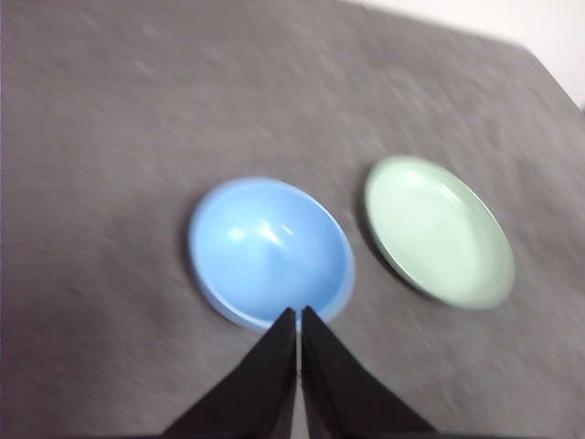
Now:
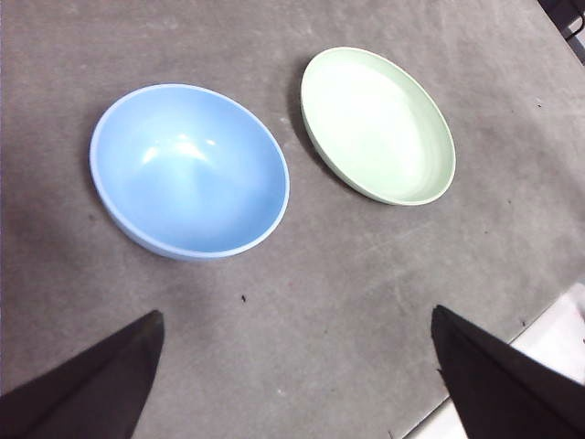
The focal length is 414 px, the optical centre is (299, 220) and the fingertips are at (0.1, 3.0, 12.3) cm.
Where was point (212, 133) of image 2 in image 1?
[290, 222]
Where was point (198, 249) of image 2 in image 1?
[264, 319]
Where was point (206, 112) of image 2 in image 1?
[287, 205]
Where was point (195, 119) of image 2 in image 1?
[277, 210]
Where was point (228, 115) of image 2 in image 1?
[305, 209]
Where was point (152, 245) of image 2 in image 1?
[228, 311]
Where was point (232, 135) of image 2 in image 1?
[307, 226]
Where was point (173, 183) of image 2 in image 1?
[252, 262]
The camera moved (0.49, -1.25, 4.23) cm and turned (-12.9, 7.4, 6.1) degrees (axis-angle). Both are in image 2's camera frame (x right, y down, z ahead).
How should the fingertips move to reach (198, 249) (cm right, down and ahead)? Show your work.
Same point in image 1: (264, 319)
Lens distortion: small
With the camera's turn undone = (264, 319) rotated by (12.9, -7.4, -6.1) degrees = (217, 231)
Shift in x = 217 − 198 = 19 px
Pixels from centre = 217 − 299 = -82 px
Depth = (focal length × move right − pixels from centre × move ahead) ÷ shift = (414 × 0.49 − (-82) × 4.23) ÷ 19 = (202.86 − (-346.86)) ÷ 19 = 549.72 ÷ 19 = 28.9 cm
Right of the camera = (x − centre x) × depth ÷ focal length = (198 − 299) × 28.9 ÷ 414 = -7.1 cm
Down from the camera = (y − centre y) × depth ÷ focal length = (249 − 220) × 28.9 ÷ 414 = 2.0 cm
Offset = (right, down, depth) − fingertips = (-7.1, 2.0, 28.9) − (0.1, 3.0, 12.3) = (-7.2, -1.0, 16.6) cm
Is that point where the fingertips would close? no
